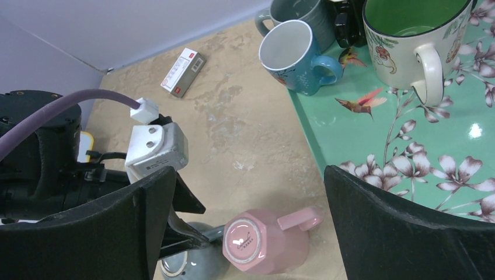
Does the left half of the photo contain less or more of the green tray near 430,143 than the right half?
Less
After a vertical flip (top swapped with bottom), which half of the image would the part of the green tray near 430,143 be in, right or left?
Right
